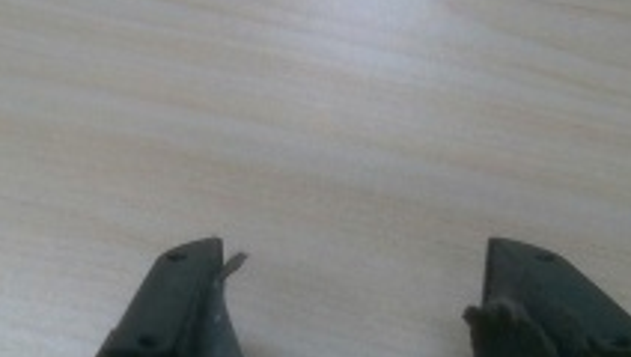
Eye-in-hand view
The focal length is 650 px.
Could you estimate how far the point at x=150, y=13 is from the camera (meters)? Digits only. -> 0.186
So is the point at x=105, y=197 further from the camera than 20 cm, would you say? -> No
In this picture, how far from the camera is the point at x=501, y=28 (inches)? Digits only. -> 7.2
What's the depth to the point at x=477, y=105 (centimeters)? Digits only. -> 16.6
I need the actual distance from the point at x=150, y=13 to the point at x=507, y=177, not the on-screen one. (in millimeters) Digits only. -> 107
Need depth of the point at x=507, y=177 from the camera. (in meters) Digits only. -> 0.154
